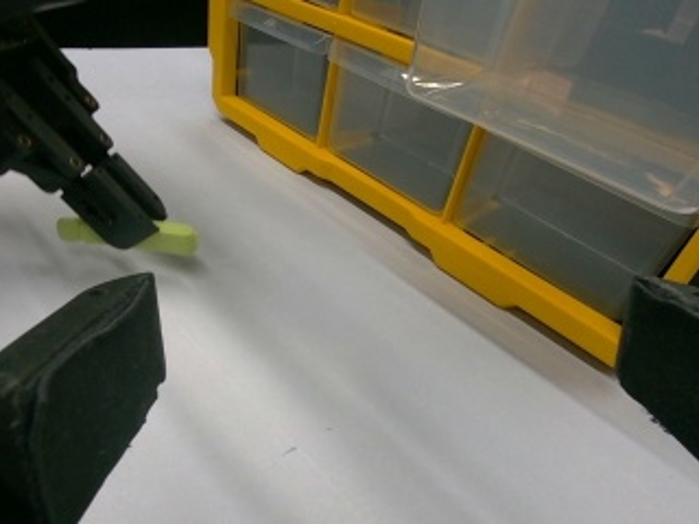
Check which of the spot at pixel x=409, y=206 and the white table sheet at x=324, y=361 is farther from the camera.
Answer:
The spot at pixel x=409, y=206
